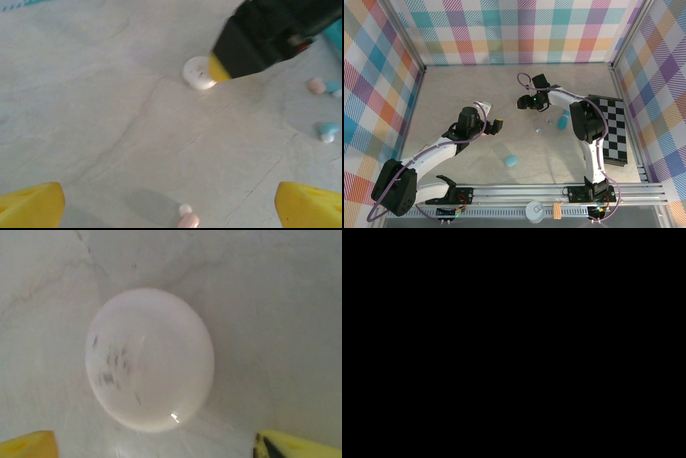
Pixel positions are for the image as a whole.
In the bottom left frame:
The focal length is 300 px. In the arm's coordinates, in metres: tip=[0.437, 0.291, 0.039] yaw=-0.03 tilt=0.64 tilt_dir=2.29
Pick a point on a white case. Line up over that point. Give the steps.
White case: pixel (149, 357)
Spot straight below the gripper: (180, 427)
Gap right in the picture ~ -0.002 m
Gap up in the picture ~ 0.028 m
Picture right, in the arm's axes = (cos(yaw), sin(yaw)) = (cos(-0.03), sin(-0.03)) = (1.000, -0.030)
Picture up, in the arm's axes = (-sin(yaw), cos(yaw)) = (0.030, 1.000)
Move = gap right * picture right + gap up * picture up = -0.002 * (1.000, -0.030) + 0.028 * (0.030, 1.000) = (-0.001, 0.028) m
Goal = tip + move = (0.437, 0.291) + (-0.001, 0.028) = (0.436, 0.319) m
Length of the move = sqrt((-0.001)**2 + 0.028**2) = 0.028 m
Already lined up (within 0.02 m)? 0.028 >= 0.02, so no
